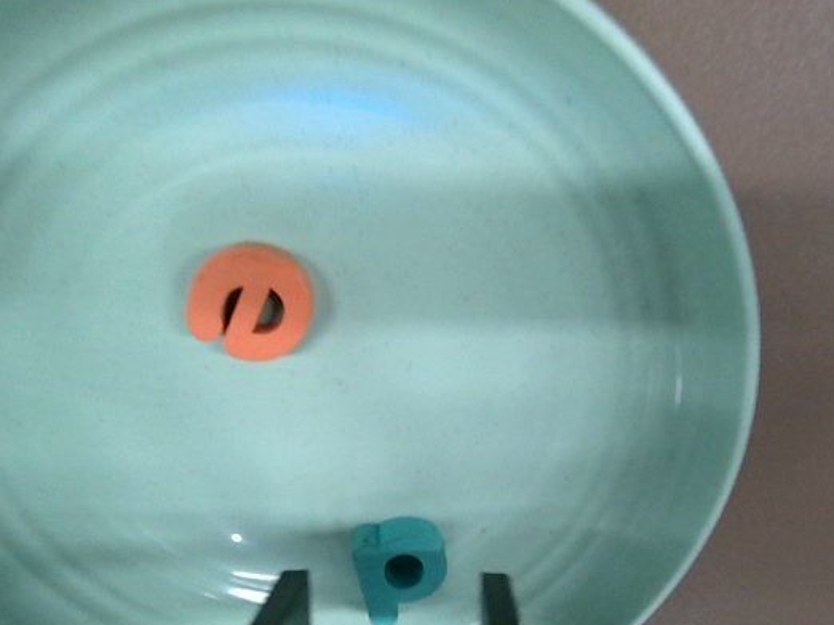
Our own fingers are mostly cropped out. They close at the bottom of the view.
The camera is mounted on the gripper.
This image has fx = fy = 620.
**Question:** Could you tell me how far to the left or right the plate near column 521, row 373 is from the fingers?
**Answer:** right 0.031 metres

